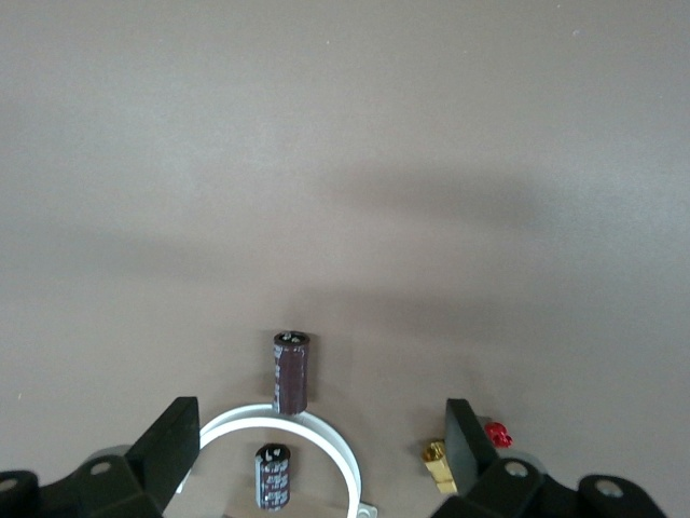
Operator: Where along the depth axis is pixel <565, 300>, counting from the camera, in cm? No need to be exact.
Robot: 34 centimetres.
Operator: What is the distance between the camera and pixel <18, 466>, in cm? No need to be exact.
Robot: 39 centimetres.
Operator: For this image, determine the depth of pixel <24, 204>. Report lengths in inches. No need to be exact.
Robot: 13 inches.
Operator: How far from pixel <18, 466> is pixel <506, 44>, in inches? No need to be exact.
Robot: 22 inches.
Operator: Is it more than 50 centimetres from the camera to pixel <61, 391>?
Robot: Nope.
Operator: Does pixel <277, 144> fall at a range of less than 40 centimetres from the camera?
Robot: Yep.
